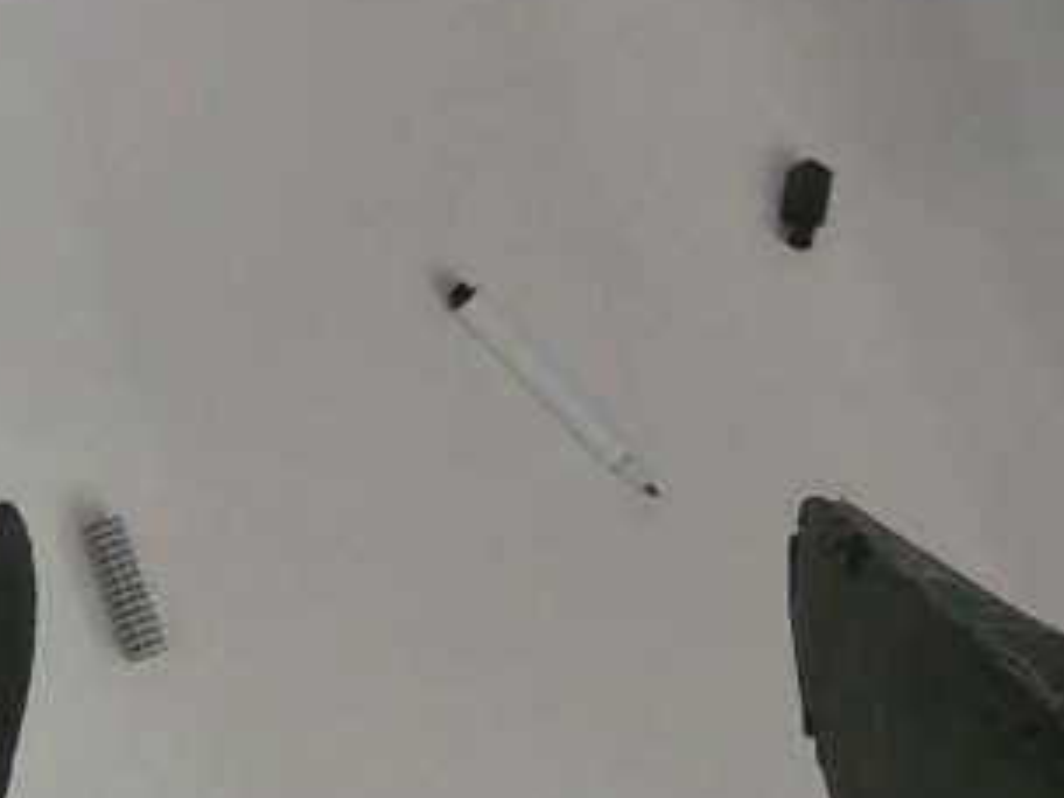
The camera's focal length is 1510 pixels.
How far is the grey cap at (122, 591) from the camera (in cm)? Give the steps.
True size ≈ 3.6 cm
Opposite edges: (93, 521), (150, 656)
Apparent size = √((150 − 93)² + (656 − 521)²) = 147 px
Depth = focal length × true size / apparent size = 1510 × 3.6 / 147 = 37.0 cm
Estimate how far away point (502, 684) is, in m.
0.41
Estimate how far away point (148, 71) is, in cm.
42.5
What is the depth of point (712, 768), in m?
0.43
